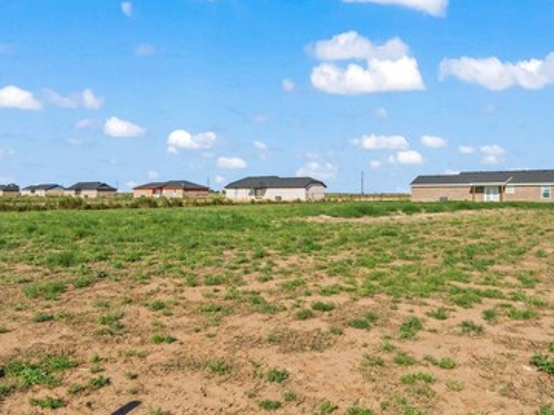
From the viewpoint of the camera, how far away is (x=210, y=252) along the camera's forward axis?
700 inches

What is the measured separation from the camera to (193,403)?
5.92 meters

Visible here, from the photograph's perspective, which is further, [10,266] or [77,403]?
[10,266]

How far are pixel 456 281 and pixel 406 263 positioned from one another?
9.73 ft

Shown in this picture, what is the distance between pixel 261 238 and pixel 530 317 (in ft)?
43.6

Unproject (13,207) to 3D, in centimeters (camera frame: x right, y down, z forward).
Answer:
(-2503, 5, 4828)

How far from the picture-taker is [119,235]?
22.1 metres

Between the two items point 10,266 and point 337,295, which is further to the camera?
point 10,266

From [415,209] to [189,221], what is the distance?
26603mm

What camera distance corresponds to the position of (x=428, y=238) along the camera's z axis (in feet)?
78.3

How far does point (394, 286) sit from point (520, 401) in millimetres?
6210

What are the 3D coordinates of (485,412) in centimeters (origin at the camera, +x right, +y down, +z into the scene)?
(224, 223, 600)

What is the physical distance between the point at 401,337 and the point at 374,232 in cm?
1730

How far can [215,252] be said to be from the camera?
17808 millimetres

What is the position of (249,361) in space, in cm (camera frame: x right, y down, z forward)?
(-40, 214, 736)

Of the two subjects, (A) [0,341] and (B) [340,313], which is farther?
(B) [340,313]

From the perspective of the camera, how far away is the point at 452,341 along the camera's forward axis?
27.9 ft

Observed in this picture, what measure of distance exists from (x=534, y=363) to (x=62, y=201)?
176ft

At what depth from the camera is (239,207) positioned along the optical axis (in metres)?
57.8

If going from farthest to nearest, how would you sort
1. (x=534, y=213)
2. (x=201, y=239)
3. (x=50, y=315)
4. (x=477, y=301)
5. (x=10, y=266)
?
(x=534, y=213) > (x=201, y=239) > (x=10, y=266) > (x=477, y=301) > (x=50, y=315)

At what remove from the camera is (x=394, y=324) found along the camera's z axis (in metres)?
9.40

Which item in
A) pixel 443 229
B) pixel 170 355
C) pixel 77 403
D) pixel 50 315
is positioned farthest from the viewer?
pixel 443 229

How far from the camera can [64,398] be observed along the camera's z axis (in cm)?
590
